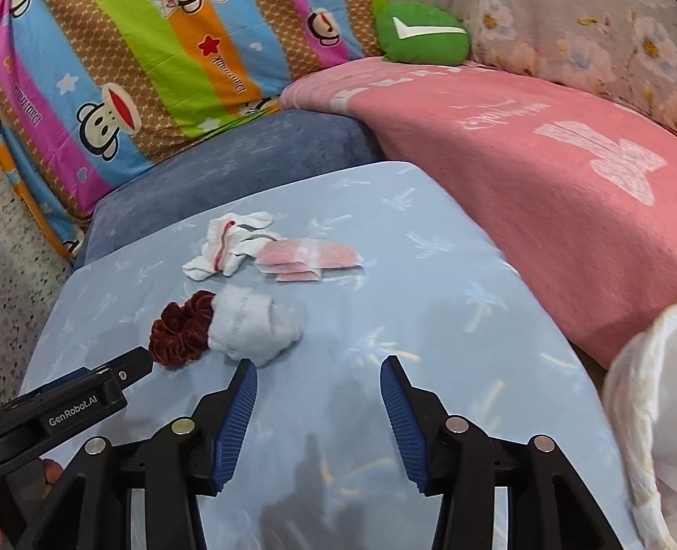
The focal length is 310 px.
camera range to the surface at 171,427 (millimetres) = 69
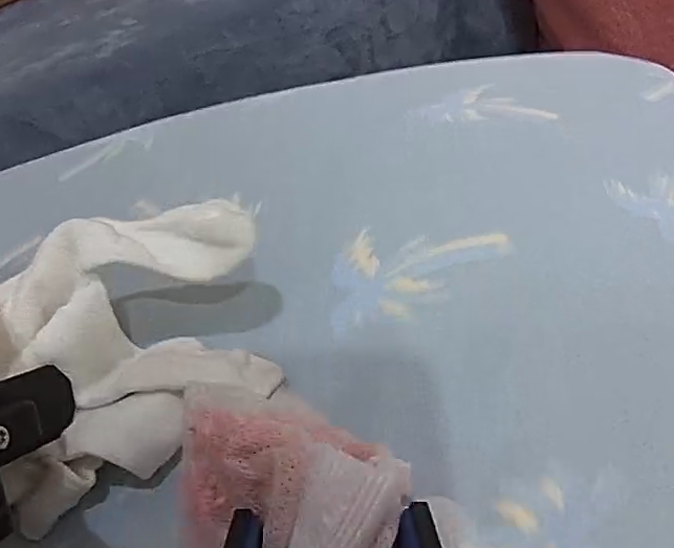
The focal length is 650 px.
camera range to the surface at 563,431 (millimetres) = 141
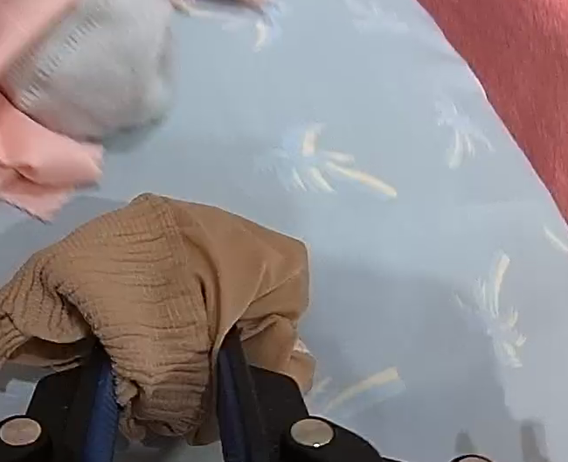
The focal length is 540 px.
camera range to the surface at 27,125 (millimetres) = 144
